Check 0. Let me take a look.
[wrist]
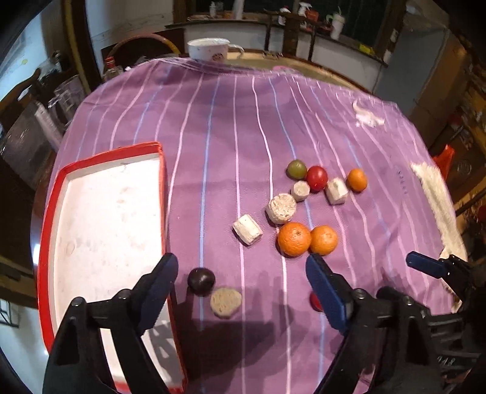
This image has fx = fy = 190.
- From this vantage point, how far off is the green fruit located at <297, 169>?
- 23.6 centimetres
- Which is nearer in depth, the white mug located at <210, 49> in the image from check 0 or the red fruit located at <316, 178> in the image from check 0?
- the red fruit
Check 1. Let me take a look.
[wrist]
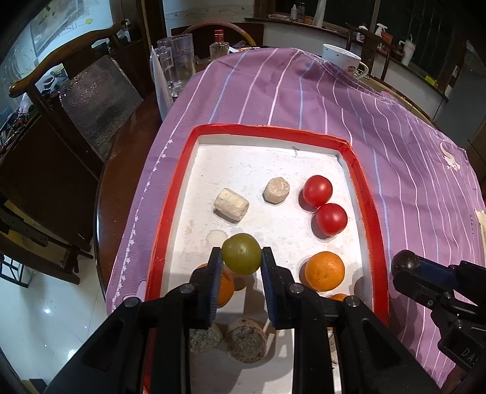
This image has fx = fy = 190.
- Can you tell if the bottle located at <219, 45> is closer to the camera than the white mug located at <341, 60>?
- no
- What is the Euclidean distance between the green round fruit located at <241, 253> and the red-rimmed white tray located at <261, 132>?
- 16.1 centimetres
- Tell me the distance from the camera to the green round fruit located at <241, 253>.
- 10.7 centimetres
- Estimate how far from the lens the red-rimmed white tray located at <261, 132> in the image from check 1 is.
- 21.5 centimetres
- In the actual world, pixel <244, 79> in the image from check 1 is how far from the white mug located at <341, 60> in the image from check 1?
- 25.8 centimetres
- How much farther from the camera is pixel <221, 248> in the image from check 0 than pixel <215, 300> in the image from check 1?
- 11.6 centimetres
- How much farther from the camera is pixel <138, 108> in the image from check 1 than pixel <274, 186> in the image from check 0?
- 11.0 centimetres
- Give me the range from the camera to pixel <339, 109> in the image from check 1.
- 27.3 centimetres
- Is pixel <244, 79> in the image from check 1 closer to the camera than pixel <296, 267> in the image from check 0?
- no
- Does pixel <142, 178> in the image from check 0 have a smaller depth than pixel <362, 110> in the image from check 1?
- yes
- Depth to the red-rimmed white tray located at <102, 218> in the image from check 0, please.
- 19.5 centimetres
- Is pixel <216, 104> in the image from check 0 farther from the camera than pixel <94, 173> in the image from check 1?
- no
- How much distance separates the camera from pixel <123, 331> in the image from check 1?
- 4.5 centimetres
